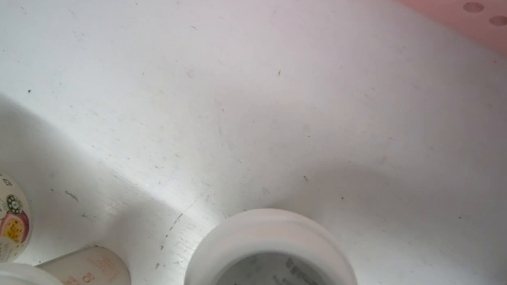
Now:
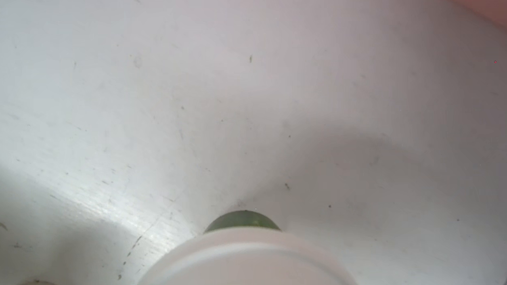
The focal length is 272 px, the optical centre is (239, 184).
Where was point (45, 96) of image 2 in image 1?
[118, 97]
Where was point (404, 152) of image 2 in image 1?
[409, 154]
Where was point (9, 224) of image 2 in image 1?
[80, 197]
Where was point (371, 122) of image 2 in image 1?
[379, 127]
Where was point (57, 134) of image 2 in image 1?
[124, 127]
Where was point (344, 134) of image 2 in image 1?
[355, 136]
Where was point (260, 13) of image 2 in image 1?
[288, 38]
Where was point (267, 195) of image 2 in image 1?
[288, 186]
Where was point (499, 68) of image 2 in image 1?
[495, 85]
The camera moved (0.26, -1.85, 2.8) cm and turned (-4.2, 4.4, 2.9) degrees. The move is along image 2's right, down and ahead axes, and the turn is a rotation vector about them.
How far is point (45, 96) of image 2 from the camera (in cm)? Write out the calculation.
Match in image 1: (118, 97)
Lens distortion: small, but non-square pixels can throw off triangulation
Estimated depth ≈ 12.8 cm
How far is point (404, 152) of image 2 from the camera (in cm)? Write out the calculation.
Match in image 1: (409, 154)
Lens distortion: small
With the camera's turn undone = (409, 154) rotated by (4.2, -4.4, -2.9) degrees = (381, 128)
Shift in y = 128 − 152 = -24 px
Pixels from centre = 128 − 184 = -56 px
Depth = (focal length × move down − pixels from centre × move ahead) / shift = (272 × (-1.85) − (-56) × 2.8) / (-24) = (-503.2 − (-156.8)) / (-24) = -346.4 / (-24) = 14.4 cm
